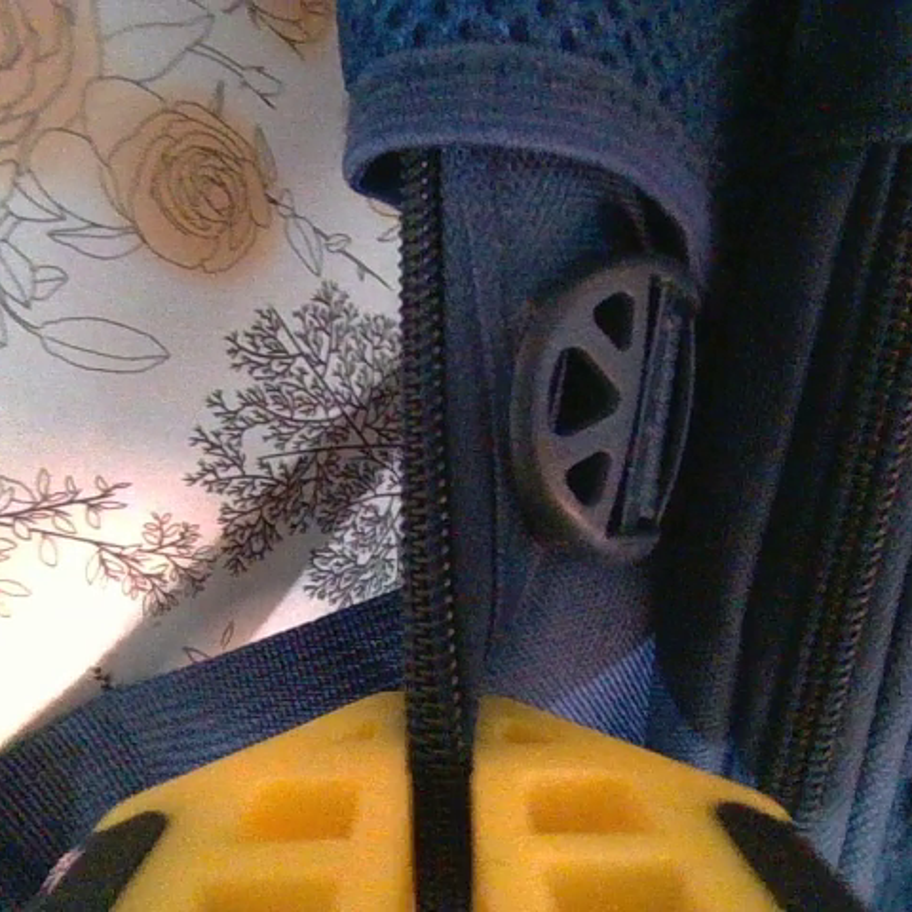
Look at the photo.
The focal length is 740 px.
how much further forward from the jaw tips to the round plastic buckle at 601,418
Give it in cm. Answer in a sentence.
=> For the fingertips to be even with the round plastic buckle at 601,418, the arm must advance 1.9 centimeters.
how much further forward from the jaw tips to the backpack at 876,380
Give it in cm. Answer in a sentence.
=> For the fingertips to be even with the backpack at 876,380, the arm must advance 1.7 centimeters.
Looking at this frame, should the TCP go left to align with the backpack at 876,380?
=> No
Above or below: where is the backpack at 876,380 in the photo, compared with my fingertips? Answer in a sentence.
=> The backpack at 876,380 appears above the fingertips in the photo.
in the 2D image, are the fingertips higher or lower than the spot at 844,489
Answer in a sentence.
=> The fingertips are lower in the 2D image.
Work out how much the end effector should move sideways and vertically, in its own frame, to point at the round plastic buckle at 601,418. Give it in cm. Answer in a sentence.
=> The alignment correction needed for the round plastic buckle at 601,418 in gripper coordinates is 2.1 centimeters right and 3.5 centimeters up.
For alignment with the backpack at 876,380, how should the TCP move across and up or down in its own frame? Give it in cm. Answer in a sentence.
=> In gripper coordinates, pointing the fingers straight at the backpack at 876,380 calls for a shift of 5.4 centimeters right and 4.0 centimeters up.
